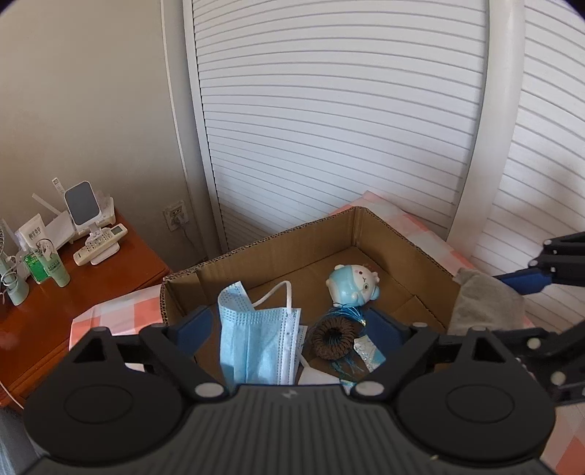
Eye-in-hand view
<question>Does the wooden nightstand or the grey fabric pouch sit farther from the camera? Reply in plain English.</question>
<answer>The wooden nightstand is further away.</answer>
<question>For this image, determine the depth of the blue face mask. Reply in plain English.</question>
<answer>I'd say 209 mm.</answer>
<question>Which is the more faraway one, the open cardboard box or the brown scrunchie? Reply in plain English.</question>
<answer>That's the open cardboard box.</answer>
<question>how wide the blue plush toy is? Reply in plain English.</question>
<answer>Just about 55 mm.</answer>
